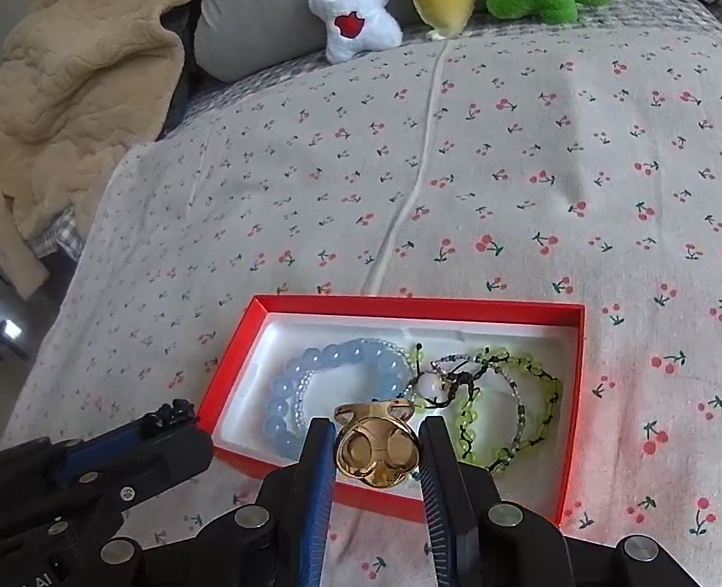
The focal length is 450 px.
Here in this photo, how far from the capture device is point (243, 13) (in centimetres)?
63.7

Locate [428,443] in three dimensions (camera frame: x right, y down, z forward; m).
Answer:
(0.016, 0.037, 0.105)

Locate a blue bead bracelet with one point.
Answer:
(347,358)

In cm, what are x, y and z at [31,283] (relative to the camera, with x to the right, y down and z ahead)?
(-91.9, -4.1, 100.9)

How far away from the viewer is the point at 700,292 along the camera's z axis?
7.44 inches

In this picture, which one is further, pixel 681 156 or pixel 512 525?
pixel 681 156

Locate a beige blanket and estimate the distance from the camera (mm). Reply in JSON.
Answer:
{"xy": [85, 80], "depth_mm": 725}

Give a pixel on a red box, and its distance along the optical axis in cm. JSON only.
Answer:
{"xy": [563, 444], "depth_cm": 15.0}

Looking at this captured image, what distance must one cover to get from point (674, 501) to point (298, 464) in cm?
16.5

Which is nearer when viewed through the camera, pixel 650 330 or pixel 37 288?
pixel 650 330

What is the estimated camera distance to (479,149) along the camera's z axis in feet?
1.09

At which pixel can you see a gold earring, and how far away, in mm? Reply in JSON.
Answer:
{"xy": [377, 448], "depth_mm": 126}

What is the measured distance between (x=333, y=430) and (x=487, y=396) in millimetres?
94

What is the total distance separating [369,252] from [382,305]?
10.1cm

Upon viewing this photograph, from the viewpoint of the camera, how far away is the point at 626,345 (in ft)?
0.66

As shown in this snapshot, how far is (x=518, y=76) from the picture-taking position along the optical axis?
1.106 ft

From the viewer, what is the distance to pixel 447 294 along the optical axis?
26.4 cm

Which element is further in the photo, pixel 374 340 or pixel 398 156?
pixel 398 156

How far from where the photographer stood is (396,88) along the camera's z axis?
39.8 cm

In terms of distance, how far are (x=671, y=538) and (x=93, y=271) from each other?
711 mm

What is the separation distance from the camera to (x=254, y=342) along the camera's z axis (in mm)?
248
